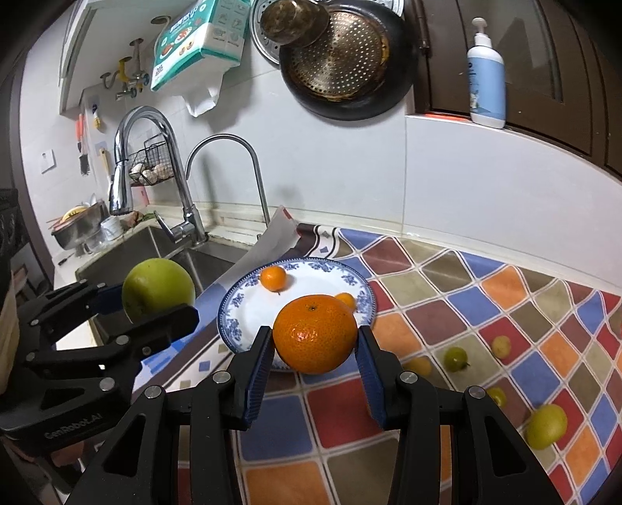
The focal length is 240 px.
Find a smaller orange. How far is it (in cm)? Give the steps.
Position in the image: (273, 277)
Endpoints: (259, 278), (286, 278)
Apparent span = 286 - 259 = 27 px
Physical span ≈ 4.0 cm
Depth = focal length * physical span / apparent span = 240 * 4.0 / 27 = 35.6 cm
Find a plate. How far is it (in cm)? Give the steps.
Position in the image: (249, 307)
Endpoints: (218, 314), (367, 283)
Apparent span = sqrt((367 - 218)^2 + (314 - 283)^2) = 152 px
Physical span ≈ 22.0 cm
Depth = focal length * physical span / apparent span = 240 * 22.0 / 152 = 34.7 cm
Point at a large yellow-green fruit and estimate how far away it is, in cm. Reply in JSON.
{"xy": [156, 284], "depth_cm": 11.2}
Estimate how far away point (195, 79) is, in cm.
32.1
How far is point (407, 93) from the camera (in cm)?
27.2
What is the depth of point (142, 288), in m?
0.109
